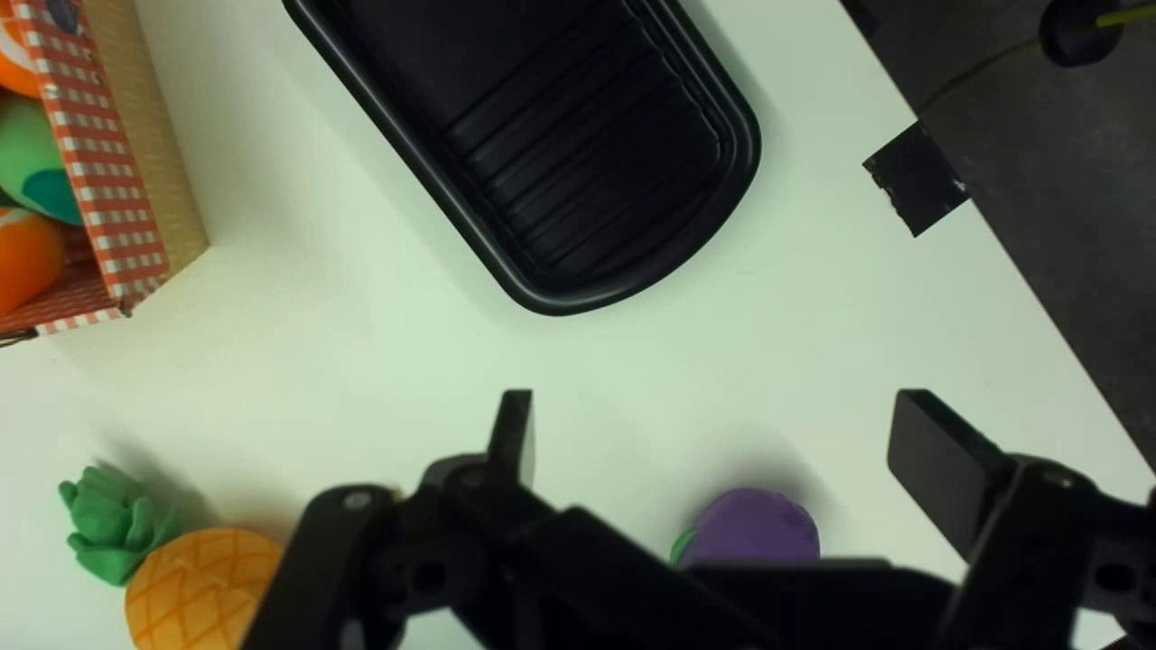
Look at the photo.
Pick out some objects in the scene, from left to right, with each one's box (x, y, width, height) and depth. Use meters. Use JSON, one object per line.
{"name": "green toy", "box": [0, 92, 82, 134], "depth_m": 0.323}
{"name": "orange ball", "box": [0, 208, 65, 108], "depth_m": 0.333}
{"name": "red checkered box", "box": [0, 0, 208, 345], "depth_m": 0.303}
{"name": "green toy", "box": [59, 467, 123, 119], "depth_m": 0.374}
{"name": "toy pineapple", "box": [60, 468, 222, 182], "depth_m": 0.348}
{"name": "orange ball", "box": [126, 528, 157, 122], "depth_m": 0.349}
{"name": "black plastic tray", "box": [285, 0, 475, 315], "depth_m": 0.356}
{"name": "purple toy eggplant", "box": [672, 488, 148, 80], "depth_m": 0.358}
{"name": "black tape piece", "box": [863, 122, 107, 115], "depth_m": 0.353}

